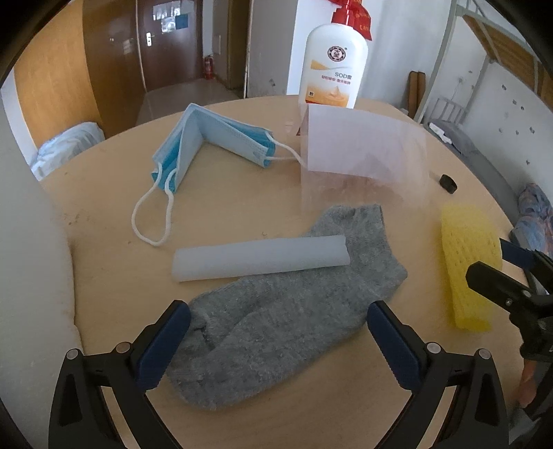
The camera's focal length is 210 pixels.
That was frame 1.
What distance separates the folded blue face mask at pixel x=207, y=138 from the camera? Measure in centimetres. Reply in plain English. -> Approximately 19.5cm.
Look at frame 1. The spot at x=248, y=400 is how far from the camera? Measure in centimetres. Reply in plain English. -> The spot at x=248, y=400 sits about 8.9cm away.
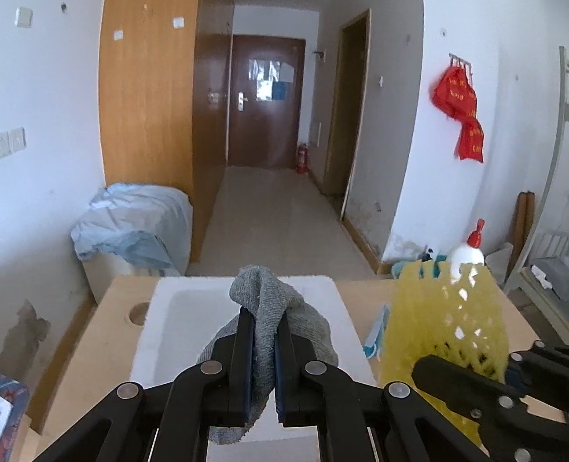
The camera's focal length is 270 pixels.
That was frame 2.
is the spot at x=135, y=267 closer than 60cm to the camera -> Nope
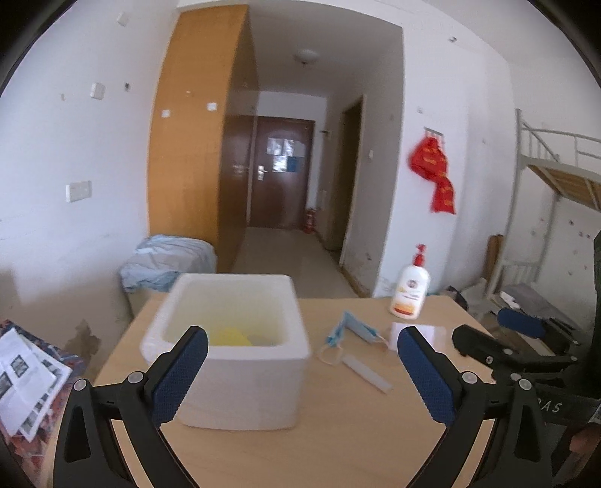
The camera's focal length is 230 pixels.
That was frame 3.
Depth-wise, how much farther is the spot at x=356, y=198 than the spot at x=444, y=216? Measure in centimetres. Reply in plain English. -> by 60.7cm
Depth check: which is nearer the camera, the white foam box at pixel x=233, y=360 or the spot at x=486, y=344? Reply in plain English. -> I'd say the spot at x=486, y=344.
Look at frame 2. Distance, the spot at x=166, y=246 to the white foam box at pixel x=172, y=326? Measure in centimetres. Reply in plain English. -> That's roughly 109.7cm.
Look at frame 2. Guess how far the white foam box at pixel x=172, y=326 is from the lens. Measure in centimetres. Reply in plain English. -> 20.8cm or so.
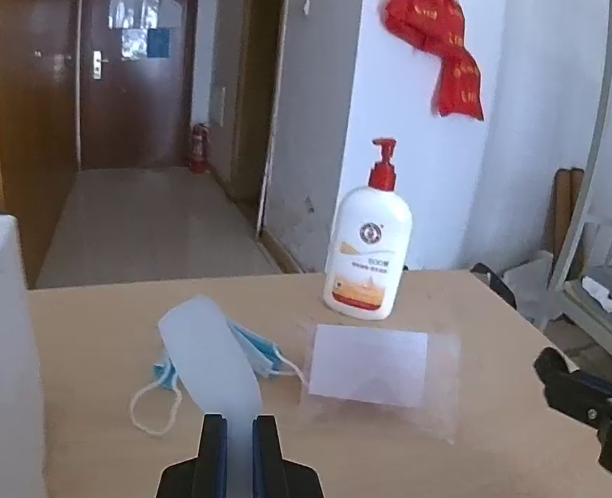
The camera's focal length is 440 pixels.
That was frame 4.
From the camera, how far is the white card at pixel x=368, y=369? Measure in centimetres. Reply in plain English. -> Close to 34.1cm.
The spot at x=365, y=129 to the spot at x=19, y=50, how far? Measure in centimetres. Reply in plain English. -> They're about 144.3cm apart.
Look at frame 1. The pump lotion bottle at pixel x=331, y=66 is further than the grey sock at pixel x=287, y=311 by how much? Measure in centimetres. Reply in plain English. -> I'd say 8.0cm.
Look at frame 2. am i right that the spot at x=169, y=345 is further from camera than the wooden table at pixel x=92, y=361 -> Nope
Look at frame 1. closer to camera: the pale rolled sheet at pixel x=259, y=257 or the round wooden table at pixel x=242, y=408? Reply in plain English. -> That's the round wooden table.
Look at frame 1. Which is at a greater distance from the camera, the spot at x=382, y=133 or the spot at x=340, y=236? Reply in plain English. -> That would be the spot at x=382, y=133.
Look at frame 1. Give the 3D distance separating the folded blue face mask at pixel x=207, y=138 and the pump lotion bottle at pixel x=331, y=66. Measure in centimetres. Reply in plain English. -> Somewhere around 17.9cm.
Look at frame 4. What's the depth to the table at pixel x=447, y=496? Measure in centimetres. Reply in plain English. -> I'd say 27.4cm.
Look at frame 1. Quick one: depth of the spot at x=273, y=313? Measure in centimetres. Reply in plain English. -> It's 11.1cm away.
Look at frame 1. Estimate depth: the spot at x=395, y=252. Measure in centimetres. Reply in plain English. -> About 14.7cm from the camera.
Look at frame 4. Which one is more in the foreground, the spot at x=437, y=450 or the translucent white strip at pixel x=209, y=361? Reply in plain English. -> It's the translucent white strip at pixel x=209, y=361.
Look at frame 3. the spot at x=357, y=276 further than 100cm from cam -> Yep
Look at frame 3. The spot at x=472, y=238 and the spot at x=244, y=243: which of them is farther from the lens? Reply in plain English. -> It's the spot at x=244, y=243.
